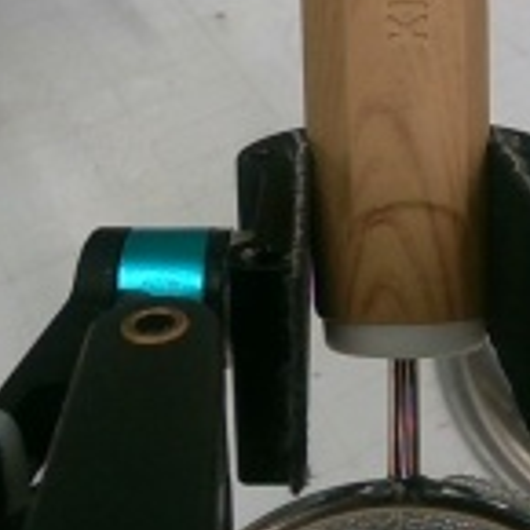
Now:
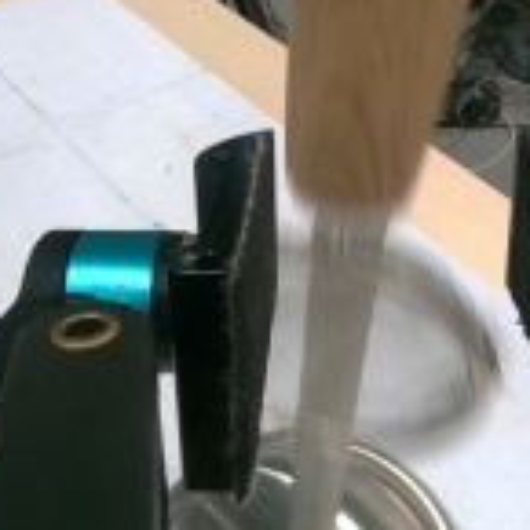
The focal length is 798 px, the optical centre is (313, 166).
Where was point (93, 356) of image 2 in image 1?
on the gripper
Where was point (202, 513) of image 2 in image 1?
hidden
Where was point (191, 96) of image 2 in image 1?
out of view
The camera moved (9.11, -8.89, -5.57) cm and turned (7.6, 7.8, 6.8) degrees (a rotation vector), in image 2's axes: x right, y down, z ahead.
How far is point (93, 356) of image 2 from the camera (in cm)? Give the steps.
Same point in image 1: it moves with the camera, so can't triangulate
Estimated depth ≈ 6.3 cm
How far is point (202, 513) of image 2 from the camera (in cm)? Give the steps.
Same point in image 1: hidden, so can't triangulate
Estimated depth ≈ 35.6 cm
